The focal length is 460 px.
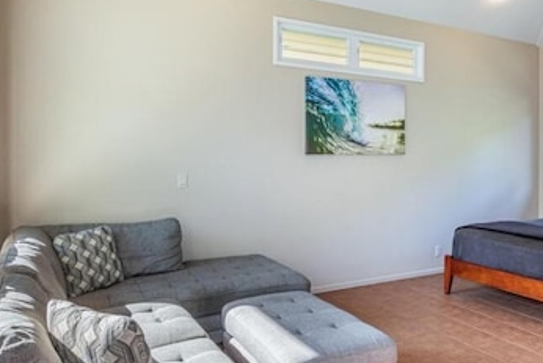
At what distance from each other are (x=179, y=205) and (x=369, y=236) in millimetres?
1982

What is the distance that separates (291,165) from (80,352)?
118 inches

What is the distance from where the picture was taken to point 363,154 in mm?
4660

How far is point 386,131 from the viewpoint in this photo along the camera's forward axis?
4.74 metres

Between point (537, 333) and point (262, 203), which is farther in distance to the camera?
point (262, 203)

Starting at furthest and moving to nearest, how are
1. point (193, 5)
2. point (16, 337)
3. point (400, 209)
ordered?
point (400, 209)
point (193, 5)
point (16, 337)

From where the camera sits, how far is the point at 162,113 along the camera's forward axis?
390cm

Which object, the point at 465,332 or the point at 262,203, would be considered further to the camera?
the point at 262,203

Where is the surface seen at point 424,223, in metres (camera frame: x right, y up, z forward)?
(1.75, -0.48, 5.04)

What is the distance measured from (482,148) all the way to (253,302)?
389 cm

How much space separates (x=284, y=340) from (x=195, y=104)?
239 cm

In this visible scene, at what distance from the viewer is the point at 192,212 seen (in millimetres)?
4043

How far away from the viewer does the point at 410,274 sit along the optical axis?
498cm

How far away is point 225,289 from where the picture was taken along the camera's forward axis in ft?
10.5

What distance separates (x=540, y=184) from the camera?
5.76m

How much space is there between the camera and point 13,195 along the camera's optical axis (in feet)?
11.8

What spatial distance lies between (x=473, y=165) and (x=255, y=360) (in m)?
4.05

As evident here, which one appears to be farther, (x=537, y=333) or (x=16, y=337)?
(x=537, y=333)

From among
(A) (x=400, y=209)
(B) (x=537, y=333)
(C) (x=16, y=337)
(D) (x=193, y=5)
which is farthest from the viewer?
(A) (x=400, y=209)

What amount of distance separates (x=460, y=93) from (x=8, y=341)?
5053mm

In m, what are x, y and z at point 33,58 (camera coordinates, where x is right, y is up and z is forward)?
(-1.71, 0.90, 3.58)

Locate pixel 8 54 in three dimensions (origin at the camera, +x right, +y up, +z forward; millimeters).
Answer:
(-1846, 917, 3519)

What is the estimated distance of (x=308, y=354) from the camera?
2.04m
